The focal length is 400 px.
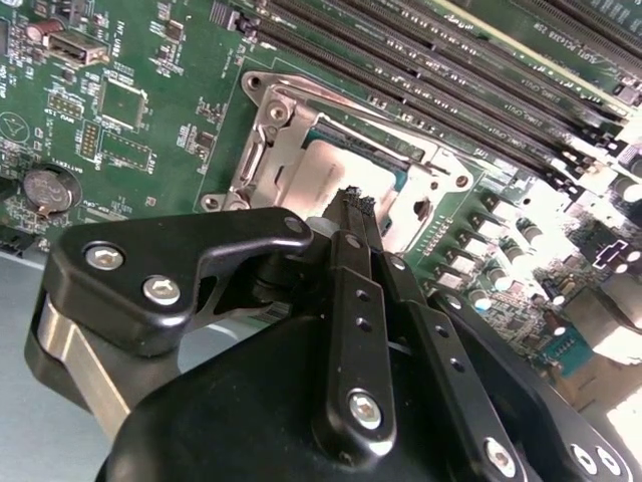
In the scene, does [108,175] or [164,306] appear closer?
[164,306]

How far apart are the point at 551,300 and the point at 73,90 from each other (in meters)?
0.229

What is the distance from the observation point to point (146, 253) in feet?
0.252

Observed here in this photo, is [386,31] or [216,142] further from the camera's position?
[216,142]

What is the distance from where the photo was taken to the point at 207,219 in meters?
0.096

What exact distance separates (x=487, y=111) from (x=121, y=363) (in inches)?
5.80

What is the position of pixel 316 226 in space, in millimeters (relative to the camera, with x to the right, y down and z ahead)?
(-1, -4, 132)

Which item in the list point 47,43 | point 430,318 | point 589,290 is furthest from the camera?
point 589,290

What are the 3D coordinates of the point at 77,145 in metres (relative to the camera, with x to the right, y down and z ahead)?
(-0.102, -0.039, 0.165)

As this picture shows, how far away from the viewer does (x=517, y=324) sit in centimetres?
21.1

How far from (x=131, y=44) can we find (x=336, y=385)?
0.471 feet

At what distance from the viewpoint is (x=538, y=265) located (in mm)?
192

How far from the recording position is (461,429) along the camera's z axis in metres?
0.068

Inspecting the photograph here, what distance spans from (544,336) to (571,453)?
0.515ft

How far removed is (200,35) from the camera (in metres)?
0.143

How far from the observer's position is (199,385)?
0.062 meters

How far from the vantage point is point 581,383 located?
20.7 cm

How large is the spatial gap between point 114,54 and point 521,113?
0.156 m

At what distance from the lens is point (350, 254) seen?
0.374 ft

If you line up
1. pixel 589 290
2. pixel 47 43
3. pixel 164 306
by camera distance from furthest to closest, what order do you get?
pixel 589 290 > pixel 47 43 > pixel 164 306

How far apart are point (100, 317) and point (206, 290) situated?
3.1cm

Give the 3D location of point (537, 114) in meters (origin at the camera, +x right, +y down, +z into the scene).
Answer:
(0.083, -0.048, 0.151)

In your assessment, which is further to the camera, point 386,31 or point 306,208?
point 306,208
